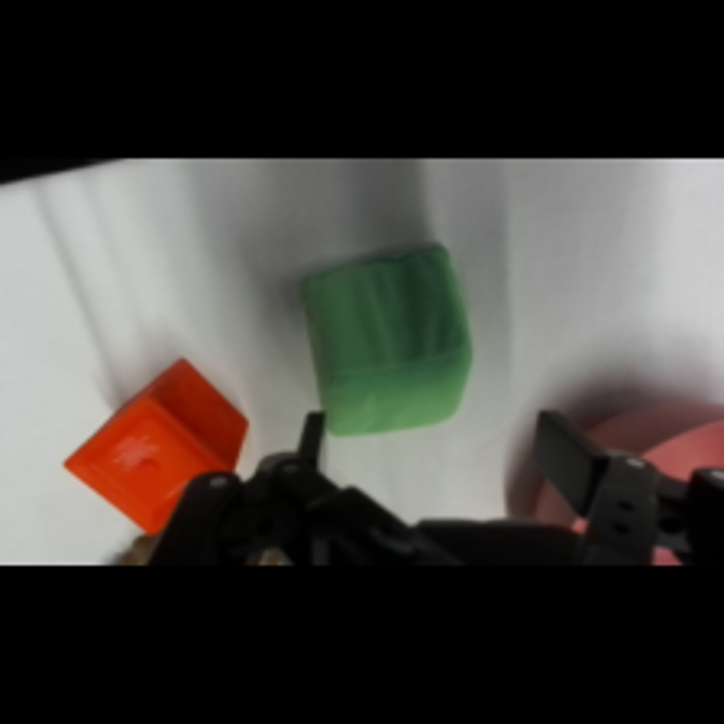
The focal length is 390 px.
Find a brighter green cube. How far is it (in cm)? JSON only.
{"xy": [389, 337], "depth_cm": 18.7}
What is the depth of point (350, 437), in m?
0.247
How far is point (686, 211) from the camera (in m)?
0.219
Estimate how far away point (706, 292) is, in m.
0.237
